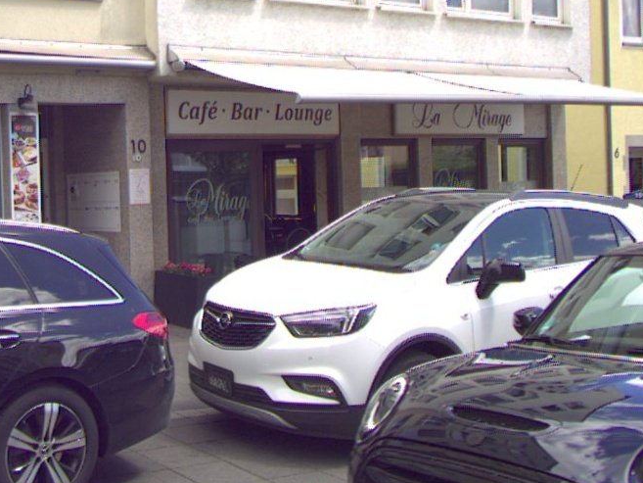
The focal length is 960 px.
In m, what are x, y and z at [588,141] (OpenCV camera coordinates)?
(6.13, -2.30, 24.73)

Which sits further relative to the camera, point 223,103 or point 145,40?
point 223,103

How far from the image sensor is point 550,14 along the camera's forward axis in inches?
667

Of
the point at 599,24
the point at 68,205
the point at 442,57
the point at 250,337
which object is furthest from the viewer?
the point at 599,24

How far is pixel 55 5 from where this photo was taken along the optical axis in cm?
1089

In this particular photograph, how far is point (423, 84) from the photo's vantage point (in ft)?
38.5

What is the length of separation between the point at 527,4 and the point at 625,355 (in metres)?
12.4

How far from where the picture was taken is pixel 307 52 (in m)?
13.3

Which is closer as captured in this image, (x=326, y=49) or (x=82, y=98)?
(x=82, y=98)

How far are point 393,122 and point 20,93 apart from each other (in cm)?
640

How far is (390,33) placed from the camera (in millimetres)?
14291

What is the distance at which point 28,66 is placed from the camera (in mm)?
10681

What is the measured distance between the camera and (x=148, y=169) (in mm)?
12113

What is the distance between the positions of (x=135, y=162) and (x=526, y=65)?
24.3 ft

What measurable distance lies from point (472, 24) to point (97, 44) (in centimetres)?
651

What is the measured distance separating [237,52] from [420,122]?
4.13 metres

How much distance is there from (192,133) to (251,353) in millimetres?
7101

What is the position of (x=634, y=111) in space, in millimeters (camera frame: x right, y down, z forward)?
(7348, -3072, 25460)

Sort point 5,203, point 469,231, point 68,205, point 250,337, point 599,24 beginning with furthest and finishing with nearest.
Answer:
point 599,24 > point 68,205 > point 5,203 > point 469,231 > point 250,337

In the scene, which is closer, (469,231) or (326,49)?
(469,231)

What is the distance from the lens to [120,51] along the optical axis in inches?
445

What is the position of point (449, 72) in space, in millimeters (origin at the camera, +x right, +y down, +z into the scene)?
(1705, -2262, 13991)

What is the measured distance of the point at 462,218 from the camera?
684 cm
